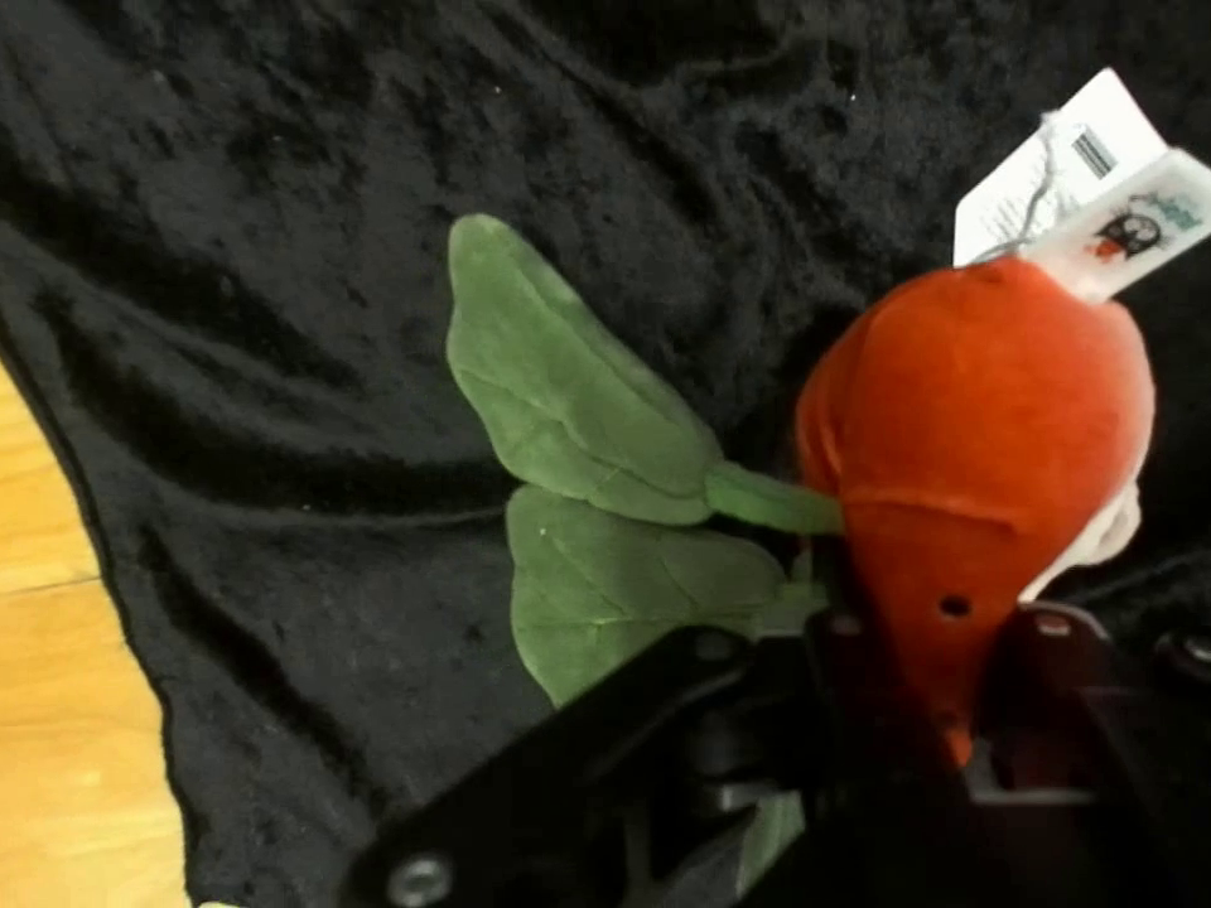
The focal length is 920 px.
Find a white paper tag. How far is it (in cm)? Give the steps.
Pixel: (1096, 140)
Edge pixels: (1019, 146), (1066, 213)
Size in the image = sqrt((1066 - 1019)^2 + (213 - 146)^2) = 82 px
Real size: about 1.8 cm
Distance from the camera = focal length * real size / size in the image = 920 * 1.8 / 82 = 20.2 cm
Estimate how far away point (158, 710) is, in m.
0.279
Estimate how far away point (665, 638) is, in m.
0.121
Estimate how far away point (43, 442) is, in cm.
25.3
